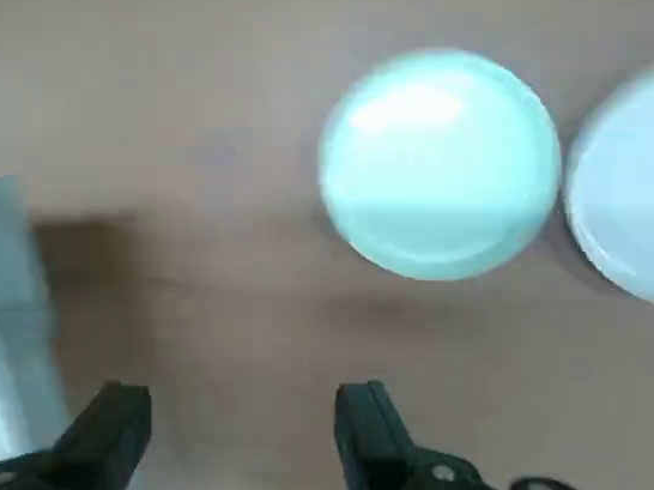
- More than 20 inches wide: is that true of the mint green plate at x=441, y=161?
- No
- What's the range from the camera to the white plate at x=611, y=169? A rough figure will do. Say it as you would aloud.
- Fourteen inches
